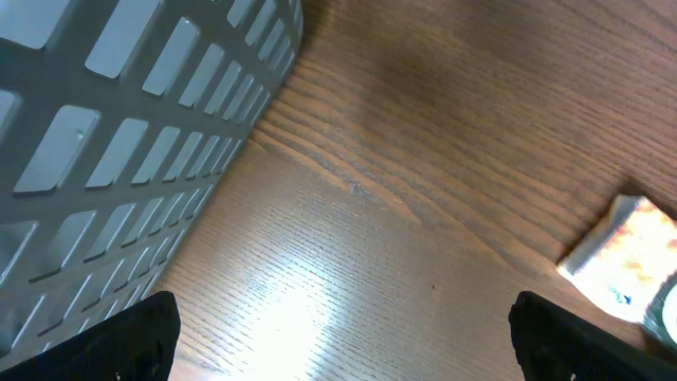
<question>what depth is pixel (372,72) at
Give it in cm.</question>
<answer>About 26.8 cm.</answer>
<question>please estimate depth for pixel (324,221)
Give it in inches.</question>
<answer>About 10.8 in from the camera.</answer>
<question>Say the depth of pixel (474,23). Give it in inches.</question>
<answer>Depth: 10.3 in.</answer>
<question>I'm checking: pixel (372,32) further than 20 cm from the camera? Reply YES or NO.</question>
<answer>YES</answer>
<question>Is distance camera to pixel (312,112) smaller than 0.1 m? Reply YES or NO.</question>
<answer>NO</answer>
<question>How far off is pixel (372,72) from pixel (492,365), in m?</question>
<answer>Somewhere around 0.248 m.</answer>
